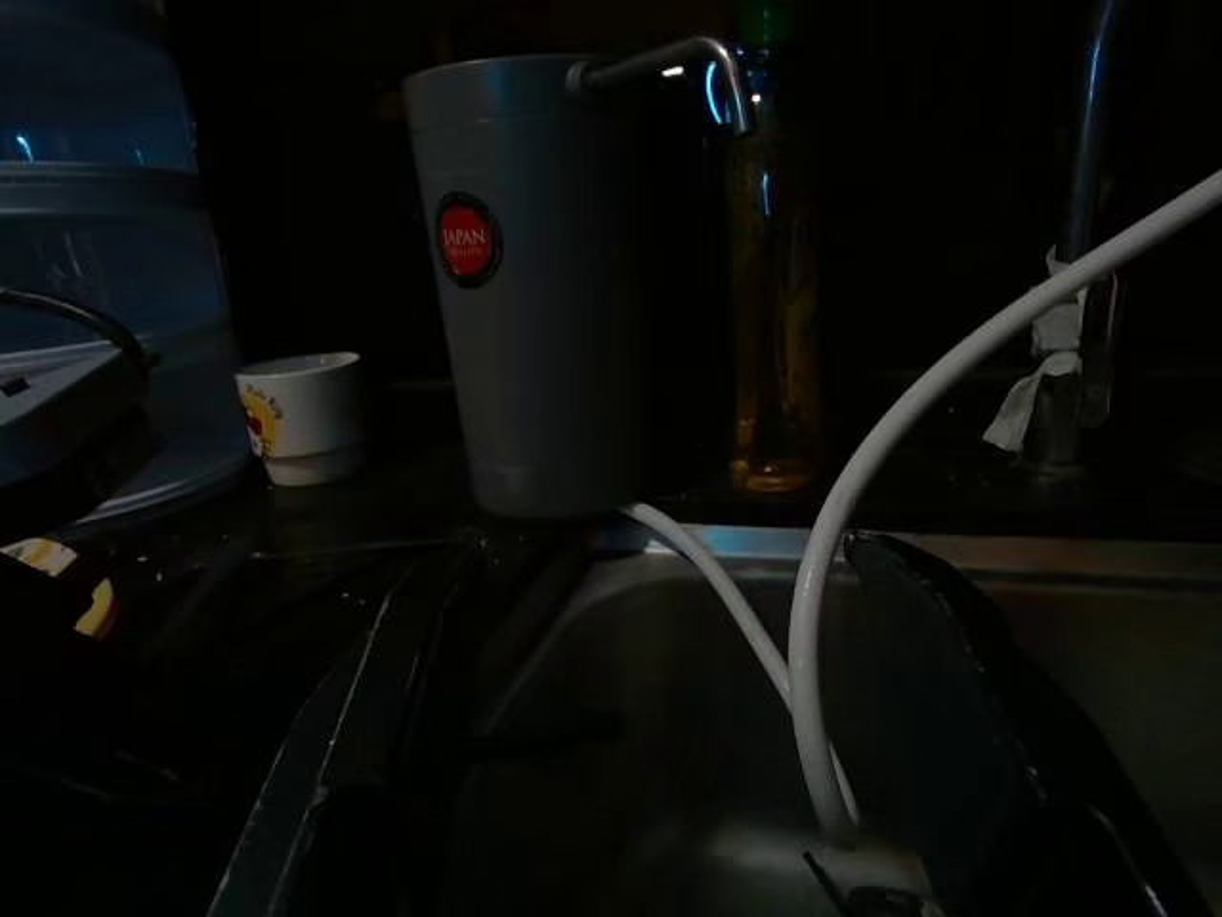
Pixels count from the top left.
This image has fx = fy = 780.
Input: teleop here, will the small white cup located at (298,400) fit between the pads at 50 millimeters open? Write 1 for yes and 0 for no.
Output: 0
